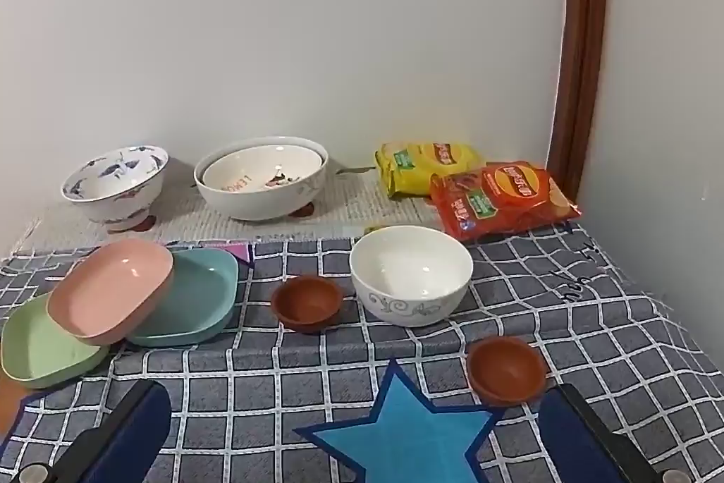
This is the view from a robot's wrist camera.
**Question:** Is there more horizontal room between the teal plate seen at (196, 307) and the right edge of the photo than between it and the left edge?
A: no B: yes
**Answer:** B

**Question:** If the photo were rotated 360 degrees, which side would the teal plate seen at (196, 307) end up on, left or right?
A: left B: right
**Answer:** A

